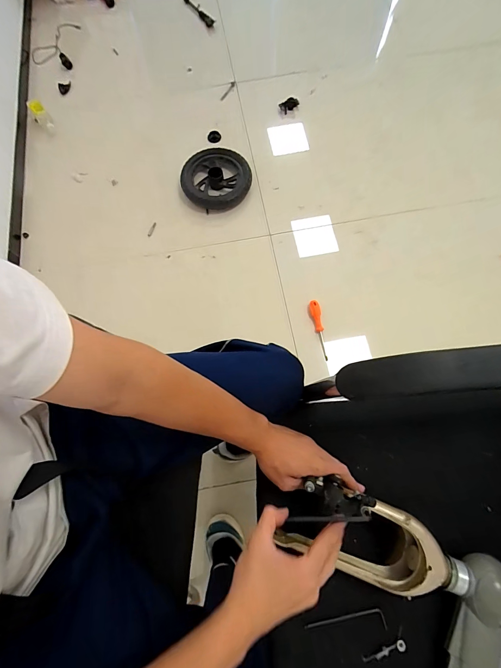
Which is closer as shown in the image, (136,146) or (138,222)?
(138,222)

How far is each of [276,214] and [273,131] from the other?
23.74 inches

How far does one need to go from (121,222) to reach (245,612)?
1203 mm

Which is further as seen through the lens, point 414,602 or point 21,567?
point 414,602

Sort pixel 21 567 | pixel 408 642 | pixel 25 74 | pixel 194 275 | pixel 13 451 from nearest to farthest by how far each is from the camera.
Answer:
pixel 13 451 < pixel 21 567 < pixel 408 642 < pixel 194 275 < pixel 25 74

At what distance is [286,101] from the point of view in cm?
132.0

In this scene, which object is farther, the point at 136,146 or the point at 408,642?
the point at 136,146

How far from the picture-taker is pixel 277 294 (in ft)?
3.642

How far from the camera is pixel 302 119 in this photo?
1.400 metres

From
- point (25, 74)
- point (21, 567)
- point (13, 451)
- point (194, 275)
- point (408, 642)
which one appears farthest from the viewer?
point (25, 74)

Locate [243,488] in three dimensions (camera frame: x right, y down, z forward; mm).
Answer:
(-21, 445, 879)

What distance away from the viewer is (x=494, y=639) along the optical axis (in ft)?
1.231

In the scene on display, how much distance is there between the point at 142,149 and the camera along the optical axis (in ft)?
4.640

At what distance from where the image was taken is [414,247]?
1106 millimetres

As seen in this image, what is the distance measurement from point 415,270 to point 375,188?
0.361 metres

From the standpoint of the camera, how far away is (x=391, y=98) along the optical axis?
1312 mm

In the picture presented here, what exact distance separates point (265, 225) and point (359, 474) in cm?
91.9

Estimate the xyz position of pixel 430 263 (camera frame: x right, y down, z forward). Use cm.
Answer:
(64.5, -25.2, 109.3)

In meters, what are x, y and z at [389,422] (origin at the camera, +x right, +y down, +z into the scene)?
(0.227, 0.145, 0.499)

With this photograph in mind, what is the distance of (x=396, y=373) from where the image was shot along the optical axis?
329 mm

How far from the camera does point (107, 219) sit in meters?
1.164

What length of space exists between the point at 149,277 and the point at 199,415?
88.5 centimetres

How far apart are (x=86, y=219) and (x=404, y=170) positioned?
1.243 metres
